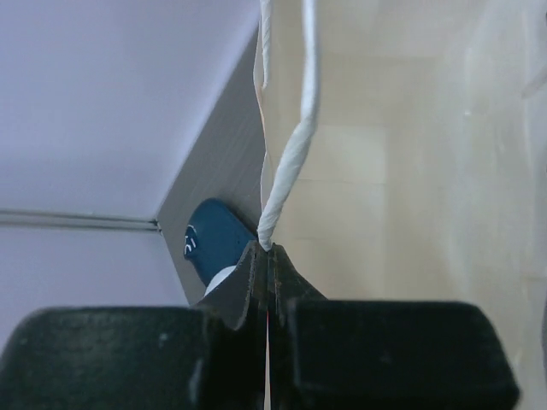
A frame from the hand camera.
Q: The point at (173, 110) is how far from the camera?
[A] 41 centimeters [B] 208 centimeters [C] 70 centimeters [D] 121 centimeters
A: [C] 70 centimeters
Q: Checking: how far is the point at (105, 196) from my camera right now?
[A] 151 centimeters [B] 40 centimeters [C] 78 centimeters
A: [C] 78 centimeters
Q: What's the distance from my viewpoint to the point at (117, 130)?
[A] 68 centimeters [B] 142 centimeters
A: [A] 68 centimeters
